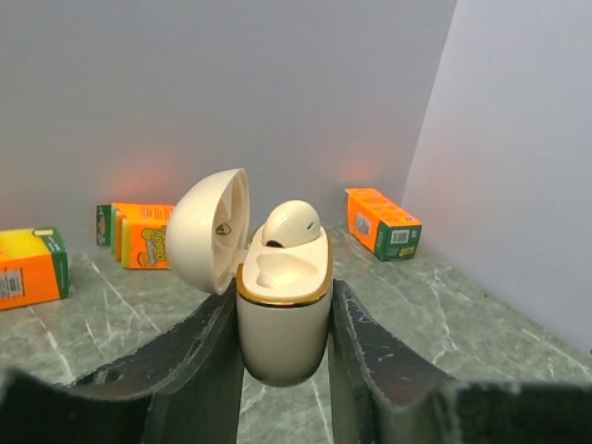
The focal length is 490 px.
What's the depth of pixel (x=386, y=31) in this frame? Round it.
82 cm

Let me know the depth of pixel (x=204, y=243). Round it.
11 cm

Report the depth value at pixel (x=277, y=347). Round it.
11 cm

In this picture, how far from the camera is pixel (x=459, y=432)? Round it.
3 cm

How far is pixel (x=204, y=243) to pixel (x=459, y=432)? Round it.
8 cm

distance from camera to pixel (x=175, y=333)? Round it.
10 cm

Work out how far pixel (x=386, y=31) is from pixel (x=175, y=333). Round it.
81 cm

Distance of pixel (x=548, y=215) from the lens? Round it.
75 cm

